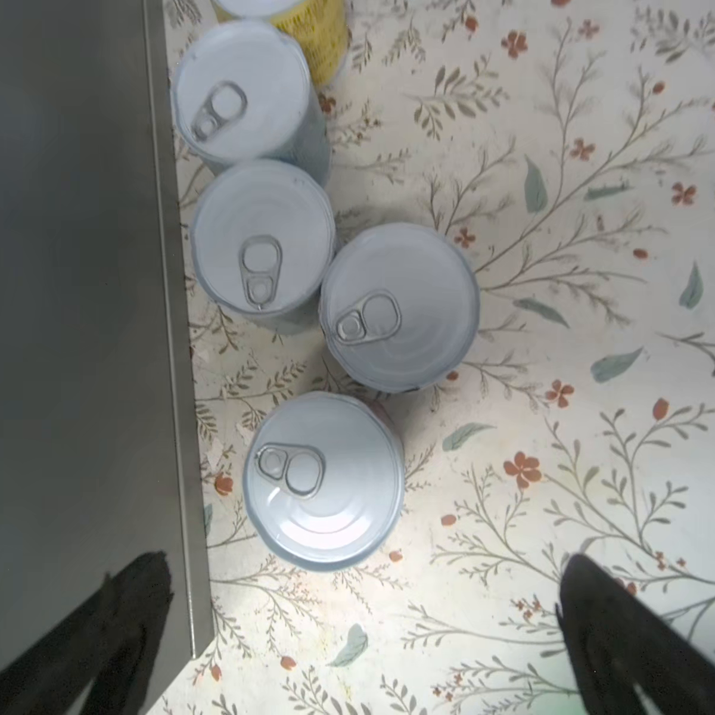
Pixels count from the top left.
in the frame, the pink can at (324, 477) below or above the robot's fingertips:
Above.
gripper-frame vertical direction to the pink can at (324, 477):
Down.
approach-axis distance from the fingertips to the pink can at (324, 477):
7.7cm.
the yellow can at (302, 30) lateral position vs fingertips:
Left: 3.1cm.
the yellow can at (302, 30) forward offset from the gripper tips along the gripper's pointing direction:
21.6cm.
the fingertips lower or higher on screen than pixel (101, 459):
Lower.
